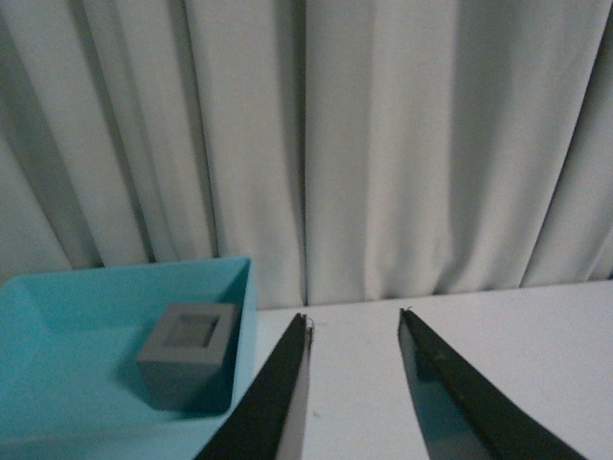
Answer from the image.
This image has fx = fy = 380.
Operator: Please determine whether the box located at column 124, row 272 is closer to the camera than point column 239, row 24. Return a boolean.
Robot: false
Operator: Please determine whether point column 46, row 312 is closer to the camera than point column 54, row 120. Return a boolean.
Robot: false
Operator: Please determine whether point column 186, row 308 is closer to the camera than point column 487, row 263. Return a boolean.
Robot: true
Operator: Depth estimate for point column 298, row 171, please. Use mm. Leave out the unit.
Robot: 449
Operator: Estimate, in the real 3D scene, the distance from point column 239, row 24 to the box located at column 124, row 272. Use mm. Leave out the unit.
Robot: 331
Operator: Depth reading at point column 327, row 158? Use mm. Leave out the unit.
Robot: 420
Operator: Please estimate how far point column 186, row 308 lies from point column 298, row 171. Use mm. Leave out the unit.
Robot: 209
